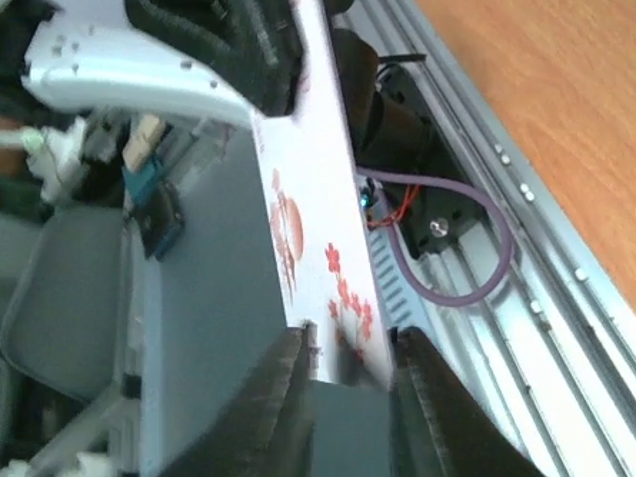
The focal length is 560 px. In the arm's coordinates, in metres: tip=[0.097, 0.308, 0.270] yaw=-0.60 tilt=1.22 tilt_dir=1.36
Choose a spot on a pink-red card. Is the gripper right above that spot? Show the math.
Pink-red card: at (328, 282)
Where the gripper would land: (351, 354)
Gap right in the picture ≈ 0.000 m
Gap up in the picture ≈ 0.012 m
Picture right, in the arm's axes = (cos(yaw), sin(yaw)) = (cos(-0.60), sin(-0.60)) = (0.825, -0.565)
Picture up, in the arm's axes = (-sin(yaw), cos(yaw)) = (0.565, 0.825)
Move = gap right × picture right + gap up × picture up = 0.000 × (0.825, -0.565) + 0.012 × (0.565, 0.825) = (0.007, 0.010) m
Target = tip + move = (0.097, 0.308) + (0.007, 0.010) = (0.104, 0.318) m
Length of the move = √(0.007² + 0.010²) = 0.012 m
Lined up (within 0.02 m)? 0.012 < 0.02, so yes
